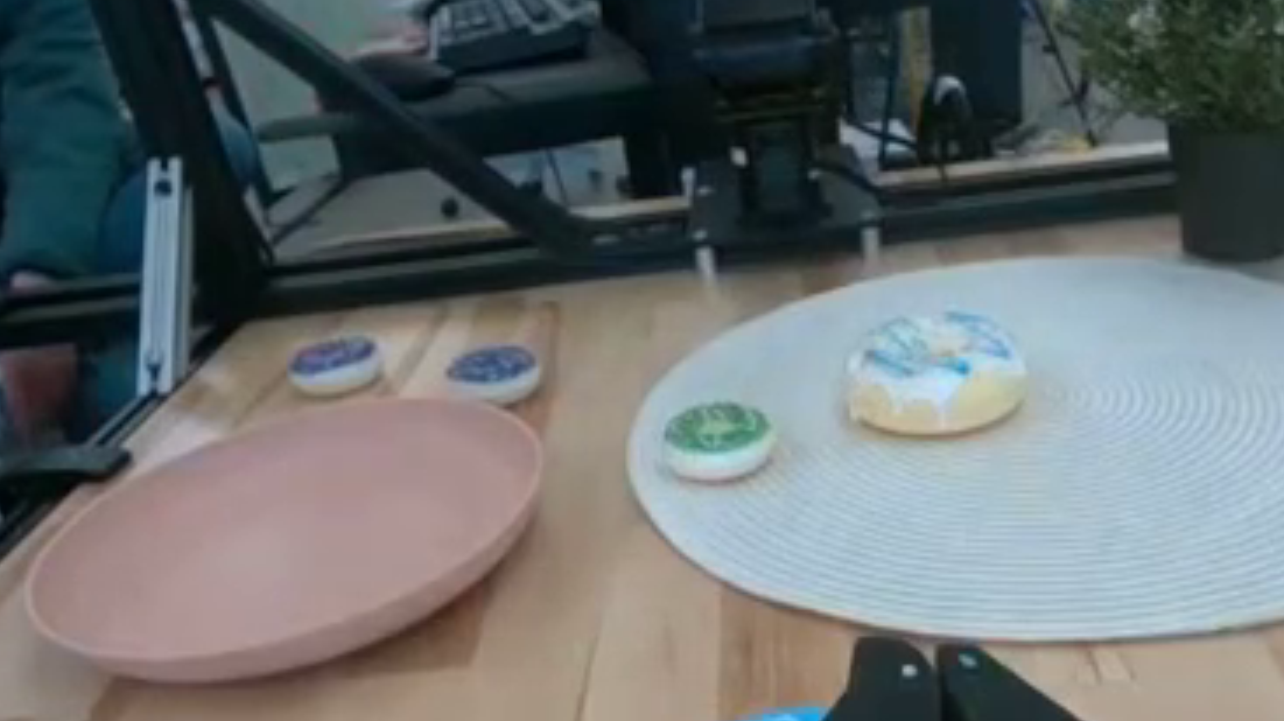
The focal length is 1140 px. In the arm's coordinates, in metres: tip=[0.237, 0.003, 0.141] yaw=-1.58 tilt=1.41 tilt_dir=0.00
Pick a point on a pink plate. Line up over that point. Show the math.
Pink plate: at (285, 530)
Where the gripper would land: below the image
Gap right in the image ≈ -0.246 m
Gap up in the image ≈ 0.326 m
Image right, in the arm's axes = (cos(yaw), sin(yaw)) = (cos(-1.58), sin(-1.58)) = (-0.009, -1.000)
Image up, in the arm's axes = (-sin(yaw), cos(yaw)) = (1.000, -0.009)
Move = gap right · image right + gap up · image up = -0.246 · (-0.009, -1.000) + 0.326 · (1.000, -0.009) = (0.328, 0.243) m
Target = tip + move = (0.237, 0.003) + (0.328, 0.243) = (0.565, 0.246) m
Distance to move = √(0.328² + 0.243²) = 0.408 m
Lined up before the move (within 0.02 m)? 0.408 ≥ 0.02, so no
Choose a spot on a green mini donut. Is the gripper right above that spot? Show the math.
Green mini donut: at (718, 435)
Where the gripper would land: below the image
Gap right in the image ≈ -0.061 m
Gap up in the image ≈ 0.360 m
Image right, in the arm's axes = (cos(yaw), sin(yaw)) = (cos(-1.58), sin(-1.58)) = (-0.009, -1.000)
Image up, in the arm's axes = (-sin(yaw), cos(yaw)) = (1.000, -0.009)
Move = gap right · image right + gap up · image up = -0.061 · (-0.009, -1.000) + 0.360 · (1.000, -0.009) = (0.361, 0.058) m
Target = tip + move = (0.237, 0.003) + (0.361, 0.058) = (0.598, 0.061) m
Distance to move = √(0.361² + 0.058²) = 0.366 m
Lined up (within 0.02 m)? 0.366 ≥ 0.02, so no
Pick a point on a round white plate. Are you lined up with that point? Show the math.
Round white plate: at (1205, 460)
Where the gripper would land: below the image
Gap right in the image ≈ 0.140 m
Gap up in the image ≈ 0.323 m
Image right, in the arm's axes = (cos(yaw), sin(yaw)) = (cos(-1.58), sin(-1.58)) = (-0.009, -1.000)
Image up, in the arm's axes = (-sin(yaw), cos(yaw)) = (1.000, -0.009)
Move = gap right · image right + gap up · image up = 0.140 · (-0.009, -1.000) + 0.323 · (1.000, -0.009) = (0.322, -0.143) m
Target = tip + move = (0.237, 0.003) + (0.322, -0.143) = (0.559, -0.140) m
Distance to move = √(0.322² + (-0.143)²) = 0.352 m
Lined up (within 0.02 m)? 0.352 ≥ 0.02, so no
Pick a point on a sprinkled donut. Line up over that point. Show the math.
Sprinkled donut: at (932, 376)
Where the gripper would land: below the image
Gap right in the image ≈ 0.035 m
Gap up in the image ≈ 0.380 m
Image right, in the arm's axes = (cos(yaw), sin(yaw)) = (cos(-1.58), sin(-1.58)) = (-0.009, -1.000)
Image up, in the arm's axes = (-sin(yaw), cos(yaw)) = (1.000, -0.009)
Move = gap right · image right + gap up · image up = 0.035 · (-0.009, -1.000) + 0.380 · (1.000, -0.009) = (0.380, -0.038) m
Target = tip + move = (0.237, 0.003) + (0.380, -0.038) = (0.617, -0.035) m
Distance to move = √(0.380² + (-0.038)²) = 0.382 m
Lined up before the move (within 0.02 m)? 0.382 ≥ 0.02, so no
